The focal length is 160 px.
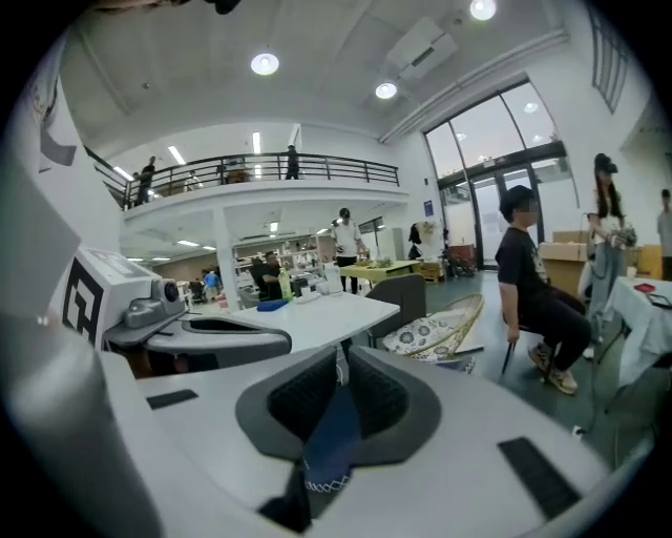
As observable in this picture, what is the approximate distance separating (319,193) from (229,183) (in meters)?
2.079

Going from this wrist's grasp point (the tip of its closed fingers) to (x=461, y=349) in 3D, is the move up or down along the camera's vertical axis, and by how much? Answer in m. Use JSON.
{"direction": "down", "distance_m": 0.641}

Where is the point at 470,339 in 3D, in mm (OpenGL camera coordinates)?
(1171, -635, -1099)

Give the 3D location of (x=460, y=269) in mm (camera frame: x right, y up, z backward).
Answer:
(2910, -15, -3271)

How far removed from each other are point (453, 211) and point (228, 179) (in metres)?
5.626

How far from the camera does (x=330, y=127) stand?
12.266 ft

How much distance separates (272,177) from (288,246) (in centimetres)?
177.3

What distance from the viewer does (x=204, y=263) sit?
17.421ft

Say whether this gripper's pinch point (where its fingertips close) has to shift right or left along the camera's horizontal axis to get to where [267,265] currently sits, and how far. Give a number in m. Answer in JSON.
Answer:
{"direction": "left", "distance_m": 1.223}

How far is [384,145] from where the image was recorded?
4.491 meters

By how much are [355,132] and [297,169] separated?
2.473 m

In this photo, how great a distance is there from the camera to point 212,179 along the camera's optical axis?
2.725m

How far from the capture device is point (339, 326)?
0.537m

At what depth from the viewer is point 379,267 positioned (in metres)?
1.861

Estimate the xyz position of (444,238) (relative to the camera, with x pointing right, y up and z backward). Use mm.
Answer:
(2755, 812, -3667)

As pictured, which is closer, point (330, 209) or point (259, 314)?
point (259, 314)

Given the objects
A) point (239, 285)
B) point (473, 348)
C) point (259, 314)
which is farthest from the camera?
point (239, 285)

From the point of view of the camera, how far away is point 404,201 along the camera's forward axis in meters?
4.532

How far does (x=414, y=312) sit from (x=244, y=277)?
10.496ft

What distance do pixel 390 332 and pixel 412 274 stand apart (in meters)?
0.381

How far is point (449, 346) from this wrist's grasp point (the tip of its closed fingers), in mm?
802

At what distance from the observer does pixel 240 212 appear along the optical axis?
3.190 meters

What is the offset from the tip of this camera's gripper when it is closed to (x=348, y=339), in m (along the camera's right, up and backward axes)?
(0.044, -0.263, -0.560)

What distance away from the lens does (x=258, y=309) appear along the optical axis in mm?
829

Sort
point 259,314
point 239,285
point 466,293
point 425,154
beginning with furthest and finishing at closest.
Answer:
point 425,154 → point 239,285 → point 466,293 → point 259,314
